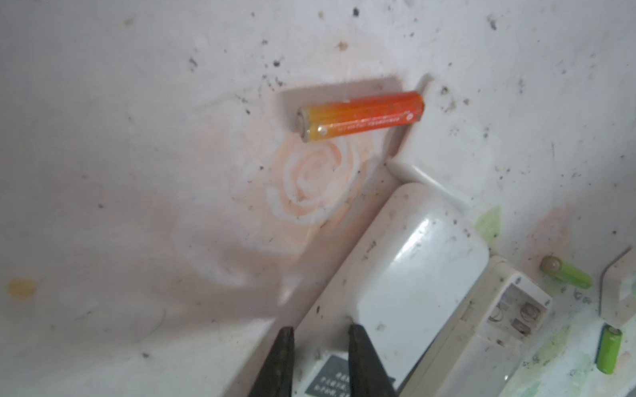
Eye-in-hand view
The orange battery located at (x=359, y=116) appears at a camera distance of eight centimetres.
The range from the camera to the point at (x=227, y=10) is seven centimetres.
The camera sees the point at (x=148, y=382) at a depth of ten centimetres.
